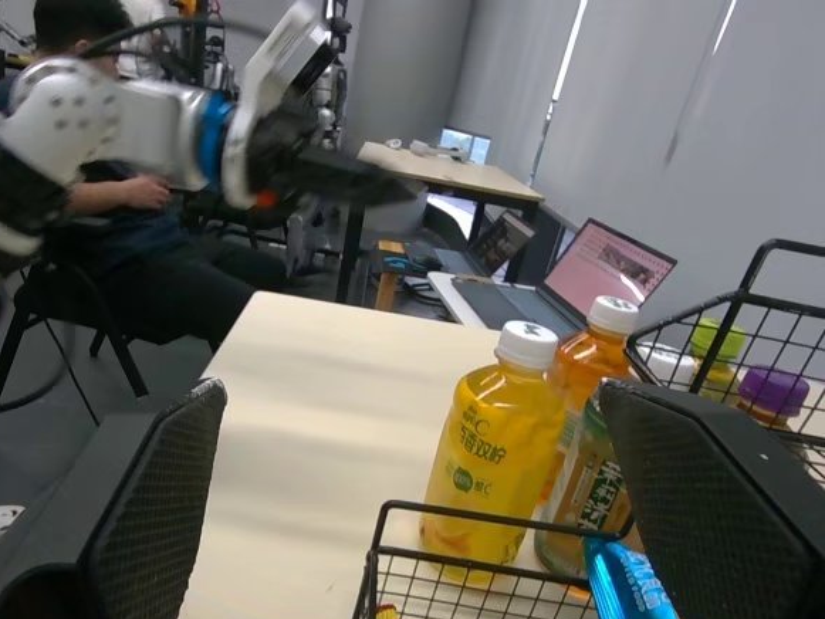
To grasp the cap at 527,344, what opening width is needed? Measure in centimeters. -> Roughly 2.9 centimeters.
